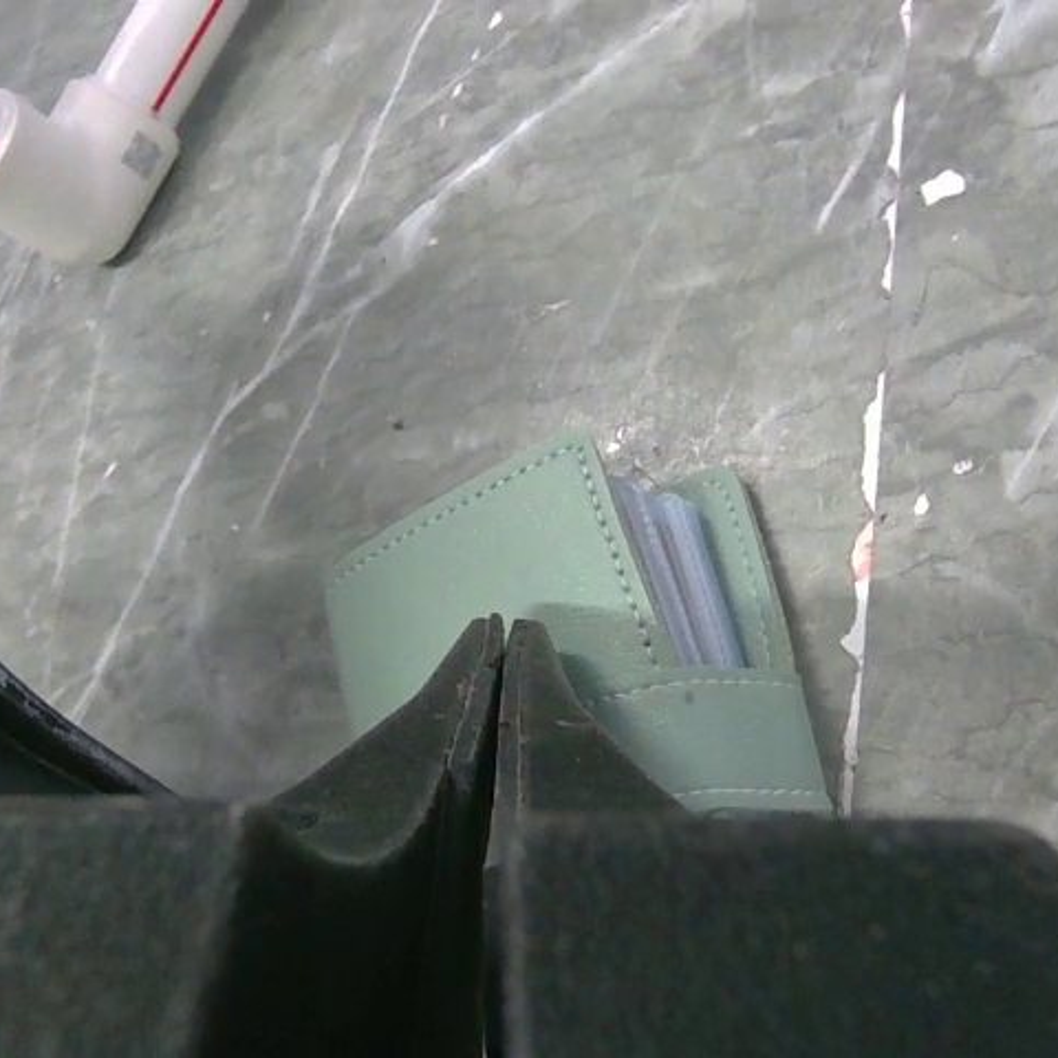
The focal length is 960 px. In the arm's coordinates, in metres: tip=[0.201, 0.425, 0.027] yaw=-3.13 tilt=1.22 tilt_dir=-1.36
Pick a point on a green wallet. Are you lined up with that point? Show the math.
Green wallet: at (516, 549)
Where the gripper would land if it went straight down: (582, 666)
Offset right in the image ≈ 0.001 m
Offset up in the image ≈ 0.016 m
Image right, in the arm's axes = (cos(yaw), sin(yaw)) = (cos(-3.13), sin(-3.13)) = (-1.000, -0.012)
Image up, in the arm's axes = (-sin(yaw), cos(yaw)) = (0.012, -1.000)
Move = offset right · image right + offset up · image up = 0.001 · (-1.000, -0.012) + 0.016 · (0.012, -1.000) = (-0.001, -0.016) m
Target = tip + move = (0.201, 0.425) + (-0.001, -0.016) = (0.200, 0.409) m
Length of the move = √((-0.001)² + (-0.016)²) = 0.016 m
Lined up (within 0.02 m)? 0.016 < 0.02, so yes
